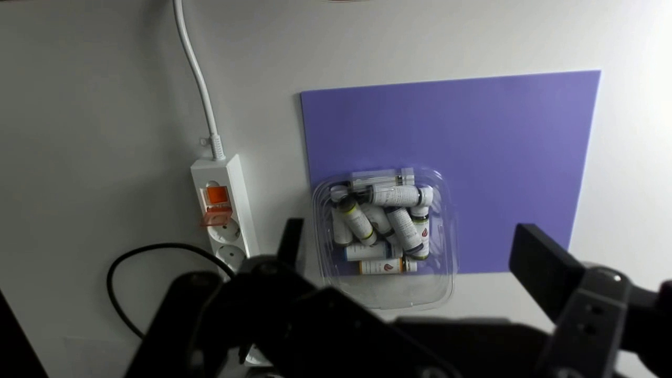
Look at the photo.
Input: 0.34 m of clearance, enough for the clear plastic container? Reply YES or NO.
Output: YES
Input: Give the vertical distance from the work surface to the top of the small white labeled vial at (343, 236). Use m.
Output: 0.027
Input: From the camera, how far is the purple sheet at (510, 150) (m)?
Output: 0.454
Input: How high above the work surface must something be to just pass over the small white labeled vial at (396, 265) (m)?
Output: 0.028
